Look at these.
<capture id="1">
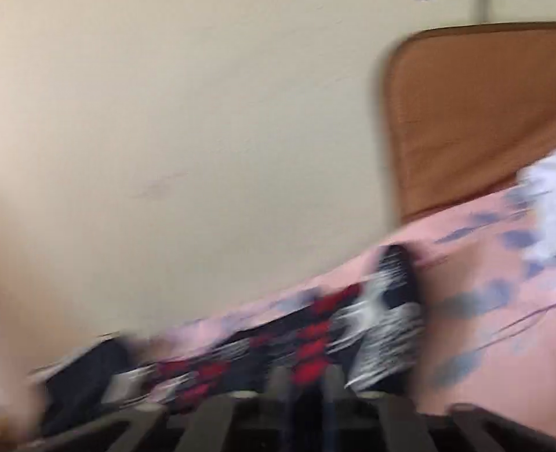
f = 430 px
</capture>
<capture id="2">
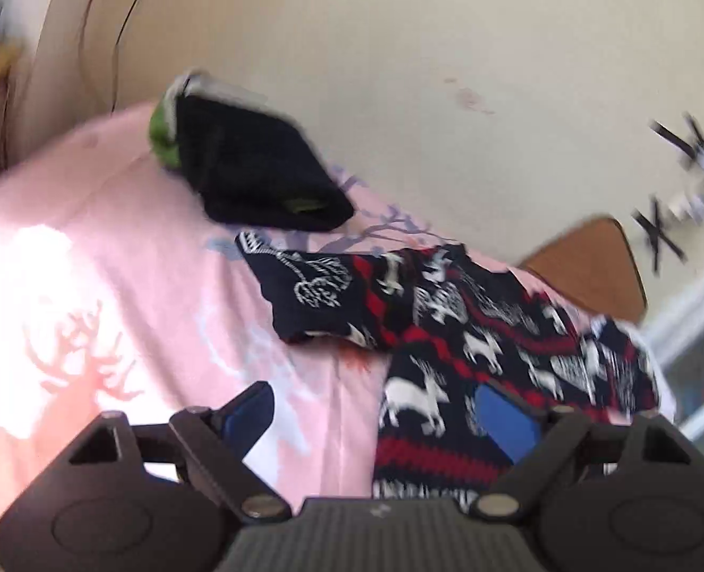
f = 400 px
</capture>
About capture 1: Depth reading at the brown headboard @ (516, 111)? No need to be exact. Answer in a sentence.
The brown headboard @ (516, 111) sits 357 mm from the camera.

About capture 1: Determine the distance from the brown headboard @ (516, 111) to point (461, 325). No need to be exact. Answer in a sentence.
Between the brown headboard @ (516, 111) and point (461, 325), the distance is 221 mm.

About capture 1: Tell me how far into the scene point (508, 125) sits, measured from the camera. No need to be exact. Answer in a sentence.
Relative to the camera, point (508, 125) sits at a depth of 365 mm.

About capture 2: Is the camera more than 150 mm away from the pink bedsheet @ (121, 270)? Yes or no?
Yes

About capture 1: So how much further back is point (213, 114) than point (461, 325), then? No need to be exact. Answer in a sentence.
The difference in camera distance, point (213, 114) minus point (461, 325), is 192 mm.

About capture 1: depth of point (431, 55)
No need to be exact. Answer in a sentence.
From where the picture was taken, point (431, 55) is about 369 mm away.

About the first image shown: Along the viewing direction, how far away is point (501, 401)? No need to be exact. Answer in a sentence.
Point (501, 401) has a depth from the camera of 203 mm.

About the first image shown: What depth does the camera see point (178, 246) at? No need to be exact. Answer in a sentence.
The estimated depth of point (178, 246) from the camera is 565 mm.

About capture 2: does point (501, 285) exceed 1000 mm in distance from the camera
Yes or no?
No

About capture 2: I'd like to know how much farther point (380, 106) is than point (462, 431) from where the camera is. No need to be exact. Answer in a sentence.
Subtracting the depth of point (462, 431) from that of point (380, 106) gives 216 mm.

